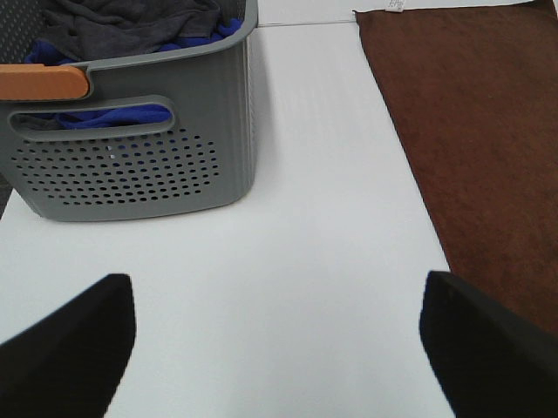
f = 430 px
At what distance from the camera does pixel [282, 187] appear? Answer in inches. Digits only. 18.5
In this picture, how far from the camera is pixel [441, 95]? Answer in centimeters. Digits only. 57.1
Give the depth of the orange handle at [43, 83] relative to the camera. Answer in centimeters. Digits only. 28.9
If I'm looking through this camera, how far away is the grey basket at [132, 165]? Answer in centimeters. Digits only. 37.2
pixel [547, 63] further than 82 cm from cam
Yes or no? no
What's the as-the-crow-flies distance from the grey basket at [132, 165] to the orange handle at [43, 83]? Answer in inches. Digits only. 4.0
